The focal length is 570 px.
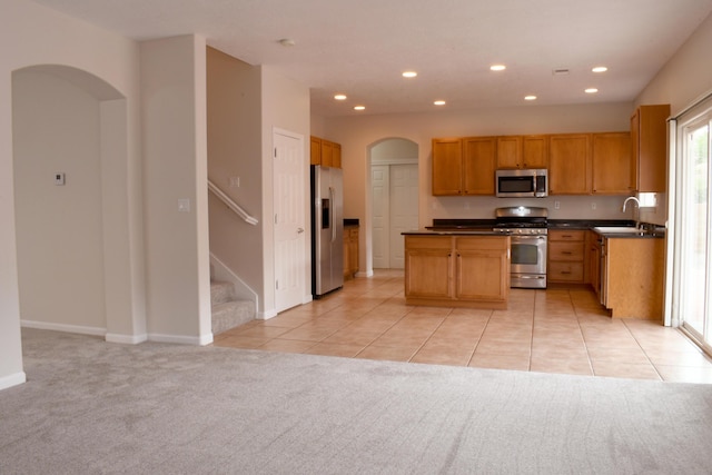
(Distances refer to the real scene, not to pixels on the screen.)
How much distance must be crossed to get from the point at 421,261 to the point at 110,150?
141 inches

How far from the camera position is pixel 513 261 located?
27.2 ft

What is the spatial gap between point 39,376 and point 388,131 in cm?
673

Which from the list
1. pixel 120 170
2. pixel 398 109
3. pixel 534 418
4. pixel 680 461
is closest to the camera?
pixel 680 461

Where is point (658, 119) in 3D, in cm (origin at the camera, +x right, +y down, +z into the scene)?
(313, -122, 591)

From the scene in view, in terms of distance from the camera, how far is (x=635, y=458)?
2.66 m

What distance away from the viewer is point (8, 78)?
385 centimetres

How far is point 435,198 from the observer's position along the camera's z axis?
30.8ft

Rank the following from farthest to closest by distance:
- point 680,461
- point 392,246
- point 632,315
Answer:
point 392,246 > point 632,315 > point 680,461

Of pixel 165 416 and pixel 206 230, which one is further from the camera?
pixel 206 230

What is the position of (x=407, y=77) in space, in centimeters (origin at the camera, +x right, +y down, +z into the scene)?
(61, -188, 669)

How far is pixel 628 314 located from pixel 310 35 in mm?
4265

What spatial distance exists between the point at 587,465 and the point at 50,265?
497cm

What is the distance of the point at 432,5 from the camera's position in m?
4.27

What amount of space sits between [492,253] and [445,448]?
4.00 m

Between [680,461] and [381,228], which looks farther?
[381,228]

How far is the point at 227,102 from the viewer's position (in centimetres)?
618

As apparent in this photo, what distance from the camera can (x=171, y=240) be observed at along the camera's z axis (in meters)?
5.05

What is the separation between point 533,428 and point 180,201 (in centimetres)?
343

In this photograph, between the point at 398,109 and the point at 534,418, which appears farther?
the point at 398,109

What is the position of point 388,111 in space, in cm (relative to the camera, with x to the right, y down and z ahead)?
(53, -204, 927)

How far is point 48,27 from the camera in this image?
4176 millimetres

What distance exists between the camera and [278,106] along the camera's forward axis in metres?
6.38
